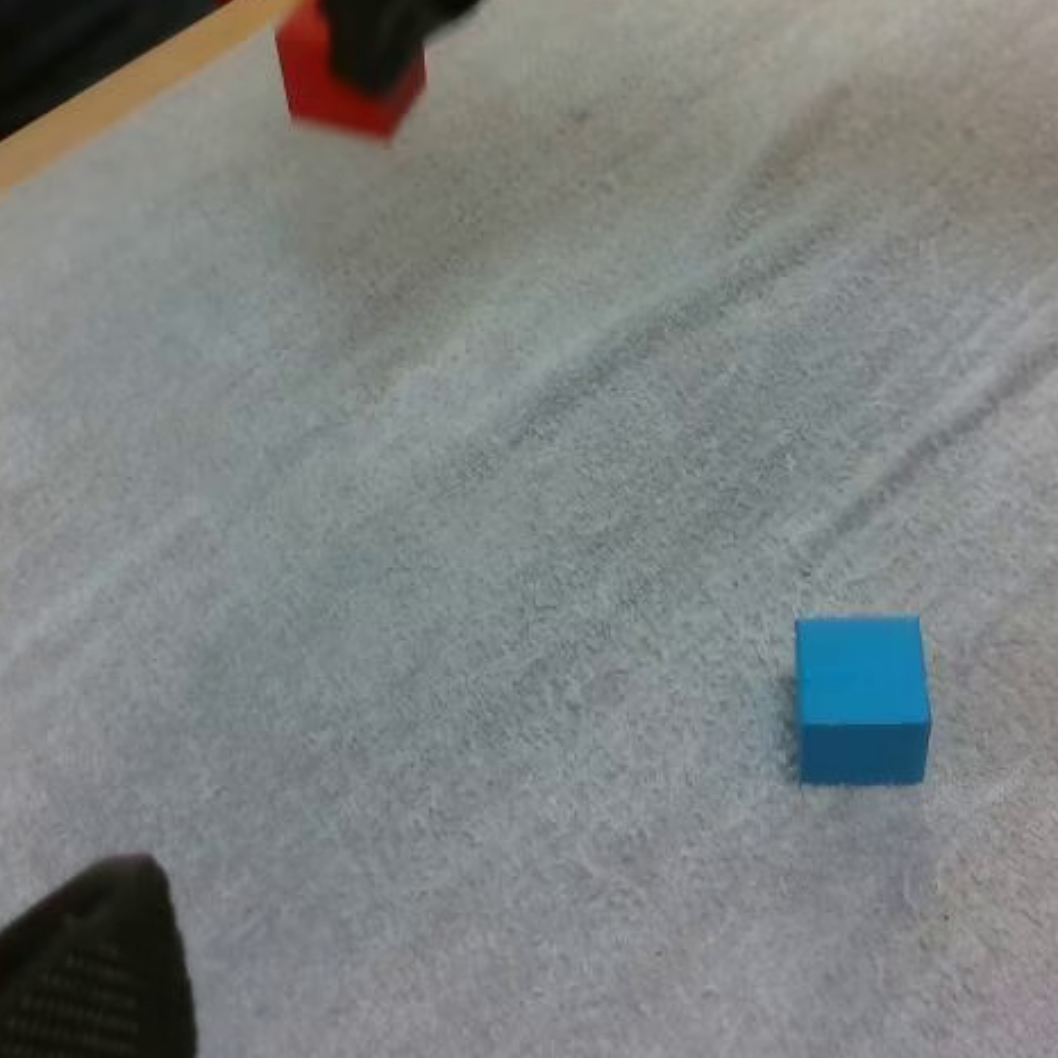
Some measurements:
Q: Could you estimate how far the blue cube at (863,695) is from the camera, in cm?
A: 39.9
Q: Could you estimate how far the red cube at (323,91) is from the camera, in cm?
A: 49.9
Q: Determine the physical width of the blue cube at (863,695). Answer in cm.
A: 3.9
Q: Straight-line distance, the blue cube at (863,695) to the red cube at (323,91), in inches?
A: 11.4
